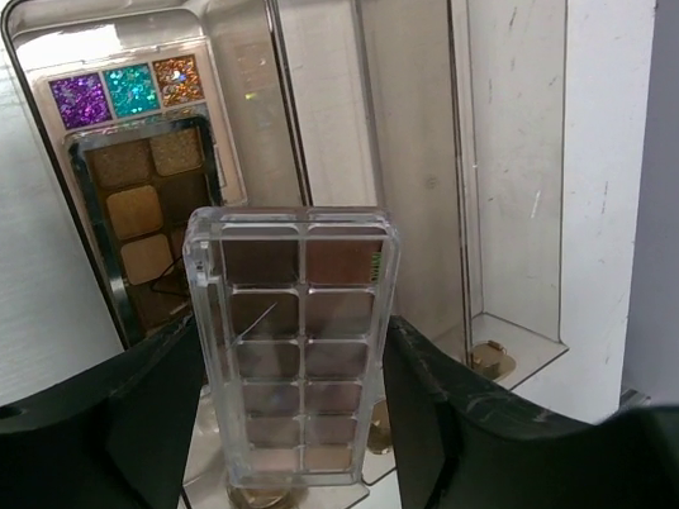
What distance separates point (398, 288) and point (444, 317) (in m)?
0.052

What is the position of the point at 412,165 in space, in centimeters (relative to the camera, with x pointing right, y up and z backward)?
(4.2, 5.2, -29.3)

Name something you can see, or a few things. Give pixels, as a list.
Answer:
- clear-cased palette (293, 346)

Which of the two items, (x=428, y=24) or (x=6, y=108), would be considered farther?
(x=428, y=24)

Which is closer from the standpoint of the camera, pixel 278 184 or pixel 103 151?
pixel 103 151

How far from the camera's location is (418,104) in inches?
11.22

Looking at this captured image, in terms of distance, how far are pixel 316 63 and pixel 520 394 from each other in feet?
1.066

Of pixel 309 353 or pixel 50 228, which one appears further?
pixel 50 228

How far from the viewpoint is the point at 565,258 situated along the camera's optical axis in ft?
1.357

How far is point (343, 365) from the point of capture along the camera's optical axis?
0.477ft

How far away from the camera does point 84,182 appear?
0.173 meters

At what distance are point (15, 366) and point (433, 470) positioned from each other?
7.31 inches

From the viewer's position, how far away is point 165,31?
195mm

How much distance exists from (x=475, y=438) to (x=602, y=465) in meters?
0.023

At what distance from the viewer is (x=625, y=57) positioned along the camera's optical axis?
15.34 inches

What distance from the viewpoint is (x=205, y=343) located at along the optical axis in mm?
137

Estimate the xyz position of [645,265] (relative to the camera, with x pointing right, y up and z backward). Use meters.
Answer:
(0.307, -0.011, -0.513)

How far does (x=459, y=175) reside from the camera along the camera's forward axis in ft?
1.047
